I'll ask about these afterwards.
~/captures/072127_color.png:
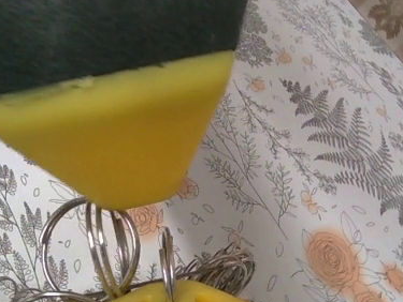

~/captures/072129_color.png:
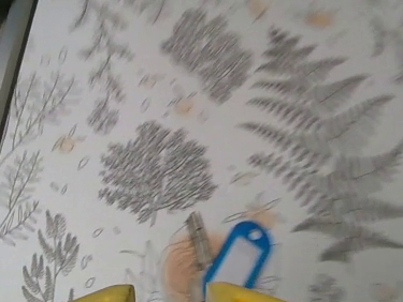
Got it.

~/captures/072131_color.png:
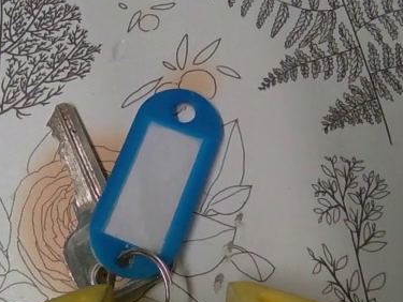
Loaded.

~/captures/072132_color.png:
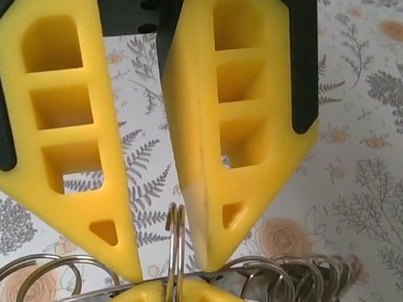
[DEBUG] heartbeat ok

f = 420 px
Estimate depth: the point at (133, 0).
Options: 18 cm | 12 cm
12 cm
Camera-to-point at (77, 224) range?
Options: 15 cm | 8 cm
8 cm
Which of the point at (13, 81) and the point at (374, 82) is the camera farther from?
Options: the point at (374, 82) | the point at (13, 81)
the point at (374, 82)
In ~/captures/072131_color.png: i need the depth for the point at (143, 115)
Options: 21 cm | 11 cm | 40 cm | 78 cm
11 cm
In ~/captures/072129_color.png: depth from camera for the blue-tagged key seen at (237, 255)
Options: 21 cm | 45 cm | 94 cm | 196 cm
21 cm
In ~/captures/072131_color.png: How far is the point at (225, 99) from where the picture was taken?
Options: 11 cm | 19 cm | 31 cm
11 cm
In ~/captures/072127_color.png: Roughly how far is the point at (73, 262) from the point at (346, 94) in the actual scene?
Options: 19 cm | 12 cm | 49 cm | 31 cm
31 cm
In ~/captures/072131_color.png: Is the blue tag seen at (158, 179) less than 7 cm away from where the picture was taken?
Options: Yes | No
No
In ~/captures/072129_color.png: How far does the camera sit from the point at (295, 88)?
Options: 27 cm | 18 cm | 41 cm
27 cm
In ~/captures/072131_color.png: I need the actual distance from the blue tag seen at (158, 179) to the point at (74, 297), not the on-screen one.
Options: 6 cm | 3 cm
3 cm
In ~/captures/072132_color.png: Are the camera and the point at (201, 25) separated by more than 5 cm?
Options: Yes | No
Yes
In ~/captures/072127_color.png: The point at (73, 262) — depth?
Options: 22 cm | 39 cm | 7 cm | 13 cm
22 cm
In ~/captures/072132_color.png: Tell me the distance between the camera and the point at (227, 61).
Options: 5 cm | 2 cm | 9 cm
9 cm
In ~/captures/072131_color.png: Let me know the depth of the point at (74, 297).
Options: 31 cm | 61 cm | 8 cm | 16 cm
8 cm
